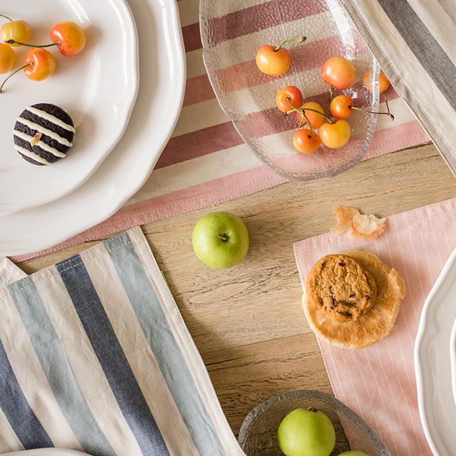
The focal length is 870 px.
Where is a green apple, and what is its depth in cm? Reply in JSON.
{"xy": [220, 240], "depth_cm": 87.4}
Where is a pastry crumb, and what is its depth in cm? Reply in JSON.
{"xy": [357, 223], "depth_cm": 89.7}
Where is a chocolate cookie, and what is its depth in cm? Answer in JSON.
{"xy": [341, 288], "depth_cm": 87.2}
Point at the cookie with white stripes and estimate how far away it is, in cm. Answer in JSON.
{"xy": [43, 133], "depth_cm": 83.6}
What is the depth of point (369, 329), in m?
0.882
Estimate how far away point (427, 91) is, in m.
0.829
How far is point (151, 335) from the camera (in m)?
0.910
